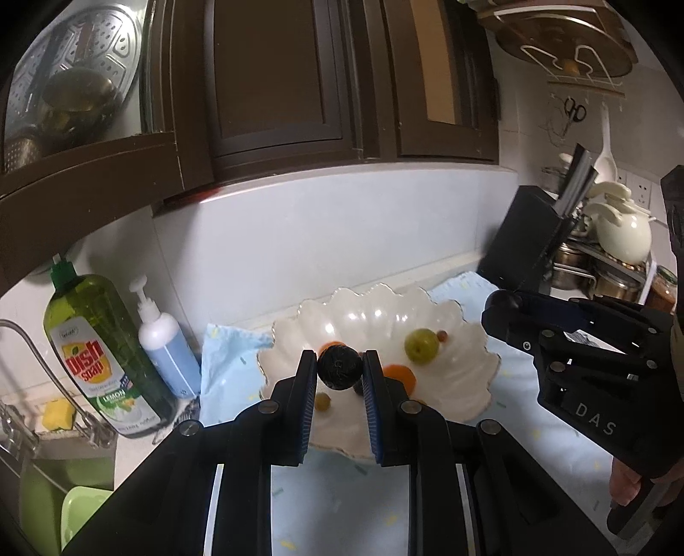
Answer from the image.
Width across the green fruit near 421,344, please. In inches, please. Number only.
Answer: 1.9
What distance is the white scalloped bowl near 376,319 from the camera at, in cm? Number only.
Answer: 40.4
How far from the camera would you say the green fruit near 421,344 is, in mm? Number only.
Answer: 324
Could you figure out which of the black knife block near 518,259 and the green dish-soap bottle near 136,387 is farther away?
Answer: black knife block
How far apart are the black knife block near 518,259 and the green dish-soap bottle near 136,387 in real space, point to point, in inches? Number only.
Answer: 25.5
